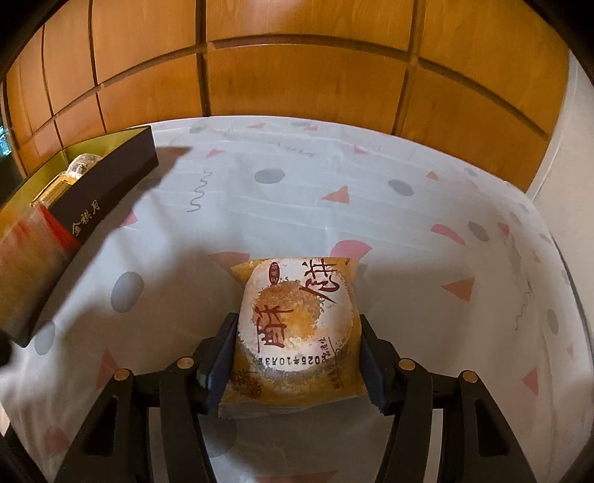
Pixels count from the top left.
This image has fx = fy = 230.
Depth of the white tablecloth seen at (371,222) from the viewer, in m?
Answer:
The camera is 0.181 meters from the white tablecloth seen at (371,222).
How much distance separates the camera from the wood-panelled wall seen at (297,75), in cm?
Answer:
About 31.0 centimeters from the camera.
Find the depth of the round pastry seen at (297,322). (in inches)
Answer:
3.8 inches, roughly.
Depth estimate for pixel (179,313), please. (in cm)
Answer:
Around 12.1 centimeters.
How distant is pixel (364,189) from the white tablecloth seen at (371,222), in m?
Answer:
Roughly 0.050 meters in a straight line.
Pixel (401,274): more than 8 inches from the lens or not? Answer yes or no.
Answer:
No.
